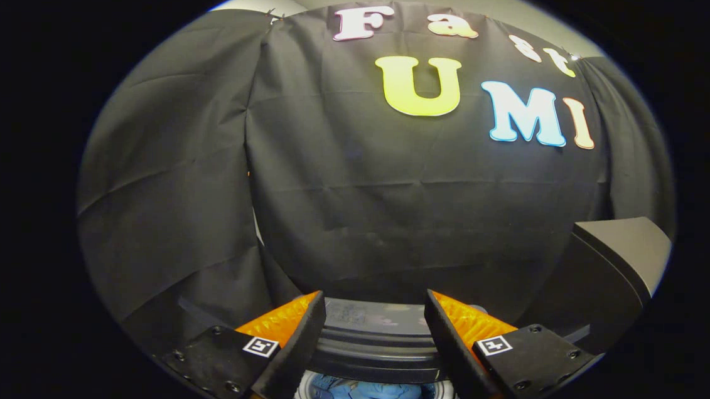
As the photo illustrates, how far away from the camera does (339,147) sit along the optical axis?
66.0cm

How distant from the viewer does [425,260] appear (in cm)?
72.2

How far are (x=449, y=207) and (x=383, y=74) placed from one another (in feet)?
2.045

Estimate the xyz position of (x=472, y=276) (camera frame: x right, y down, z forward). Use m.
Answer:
(0.497, 0.377, 0.701)

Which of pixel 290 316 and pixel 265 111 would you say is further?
pixel 265 111

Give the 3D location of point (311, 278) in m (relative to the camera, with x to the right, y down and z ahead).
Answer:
(-0.182, 0.352, 0.733)

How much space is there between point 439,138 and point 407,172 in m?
0.188

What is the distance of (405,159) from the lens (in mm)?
667

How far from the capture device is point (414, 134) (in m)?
0.651

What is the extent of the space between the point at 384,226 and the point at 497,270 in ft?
1.869

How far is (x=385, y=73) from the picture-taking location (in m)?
0.605

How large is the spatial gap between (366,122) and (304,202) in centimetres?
37.4

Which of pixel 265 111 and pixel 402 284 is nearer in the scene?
pixel 265 111

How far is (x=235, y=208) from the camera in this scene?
22.23 inches

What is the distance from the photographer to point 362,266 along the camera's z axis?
2.408 feet

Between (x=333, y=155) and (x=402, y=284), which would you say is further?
(x=402, y=284)

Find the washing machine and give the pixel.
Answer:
(373,349)

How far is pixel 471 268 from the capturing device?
0.696 m
